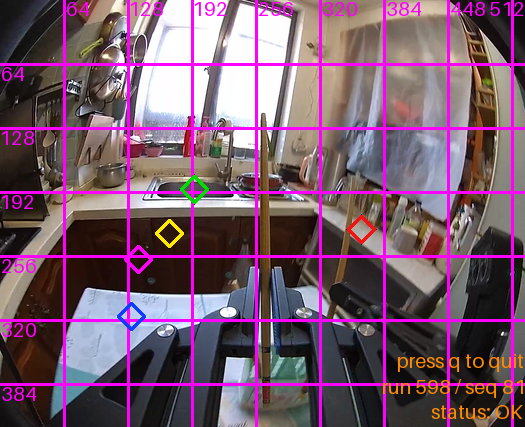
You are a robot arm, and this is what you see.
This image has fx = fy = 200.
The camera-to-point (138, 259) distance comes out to 849 mm.
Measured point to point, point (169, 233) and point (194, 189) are 329 mm apart.
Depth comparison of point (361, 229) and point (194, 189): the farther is point (194, 189).
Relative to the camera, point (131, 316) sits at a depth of 376 mm.
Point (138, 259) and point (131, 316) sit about 555 mm from each other.
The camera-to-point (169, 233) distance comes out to 865 mm.
